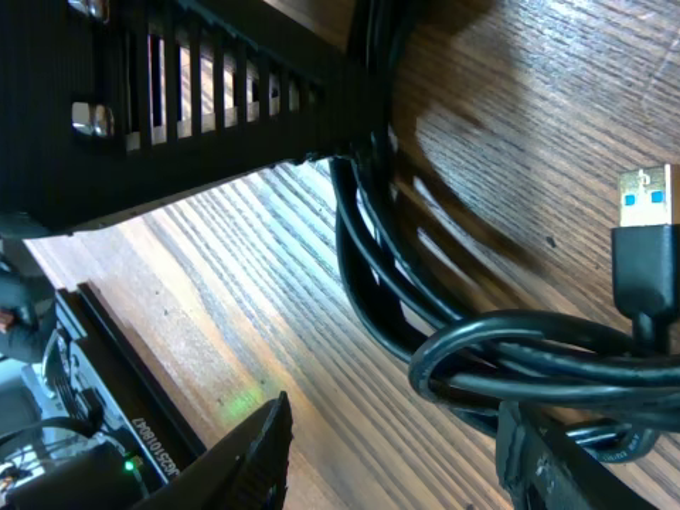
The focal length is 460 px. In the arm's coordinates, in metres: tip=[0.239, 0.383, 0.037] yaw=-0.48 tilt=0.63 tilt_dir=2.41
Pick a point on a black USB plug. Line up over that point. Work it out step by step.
Black USB plug: pixel (652, 235)
Going straight down, the gripper lands at: (450, 378)
Error right in the picture: about 0.036 m
Error up in the picture: about 0.038 m
Picture right, in the arm's axes = (cos(yaw), sin(yaw)) = (cos(-0.48), sin(-0.48)) = (0.887, -0.462)
Picture up, in the arm's axes = (-sin(yaw), cos(yaw)) = (0.462, 0.887)
Move = error right * picture right + error up * picture up = 0.036 * (0.887, -0.462) + 0.038 * (0.462, 0.887) = (0.049, 0.017) m
Target = tip + move = (0.239, 0.383) + (0.049, 0.017) = (0.288, 0.400) m
Distance to move = sqrt(0.049^2 + 0.017^2) = 0.052 m
Lined up already (within 0.02 m)? 0.052 >= 0.02, so no
